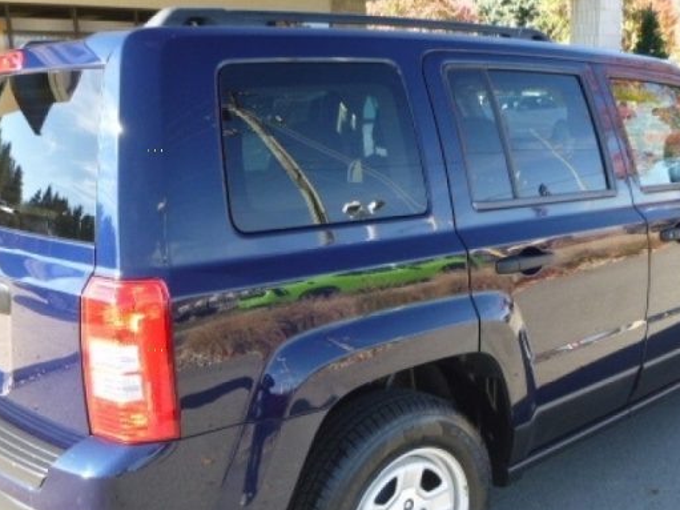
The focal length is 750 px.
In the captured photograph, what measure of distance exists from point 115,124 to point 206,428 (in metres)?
0.81

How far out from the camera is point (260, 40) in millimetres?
2192

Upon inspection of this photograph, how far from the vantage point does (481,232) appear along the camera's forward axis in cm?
255

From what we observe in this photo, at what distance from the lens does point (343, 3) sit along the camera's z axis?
15196 mm

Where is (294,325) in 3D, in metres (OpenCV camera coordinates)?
(-0.12, 0.20, 2.08)

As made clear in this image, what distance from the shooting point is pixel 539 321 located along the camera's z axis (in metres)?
2.71

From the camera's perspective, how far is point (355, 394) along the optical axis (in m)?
2.36

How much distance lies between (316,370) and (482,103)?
3.97 ft

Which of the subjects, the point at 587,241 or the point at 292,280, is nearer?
the point at 292,280

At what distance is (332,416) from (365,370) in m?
0.20

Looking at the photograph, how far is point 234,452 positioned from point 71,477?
0.41 meters

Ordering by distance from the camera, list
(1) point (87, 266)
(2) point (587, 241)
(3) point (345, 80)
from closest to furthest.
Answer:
(1) point (87, 266)
(3) point (345, 80)
(2) point (587, 241)

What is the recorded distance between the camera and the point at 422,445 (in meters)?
2.38

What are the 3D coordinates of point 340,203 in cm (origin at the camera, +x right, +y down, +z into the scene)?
(0, -16, 228)

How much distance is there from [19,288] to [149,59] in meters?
0.75

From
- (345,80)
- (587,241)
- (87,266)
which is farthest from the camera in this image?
(587,241)

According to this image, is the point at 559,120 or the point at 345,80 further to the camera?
the point at 559,120

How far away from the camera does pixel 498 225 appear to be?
2.61 metres

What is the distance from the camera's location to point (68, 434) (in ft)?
6.88

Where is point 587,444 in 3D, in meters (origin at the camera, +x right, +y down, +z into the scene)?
(1.27, 0.97, 3.72)

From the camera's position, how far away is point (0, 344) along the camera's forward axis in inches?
92.8

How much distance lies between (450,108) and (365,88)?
339mm

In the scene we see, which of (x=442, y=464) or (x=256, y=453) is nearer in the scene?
(x=256, y=453)
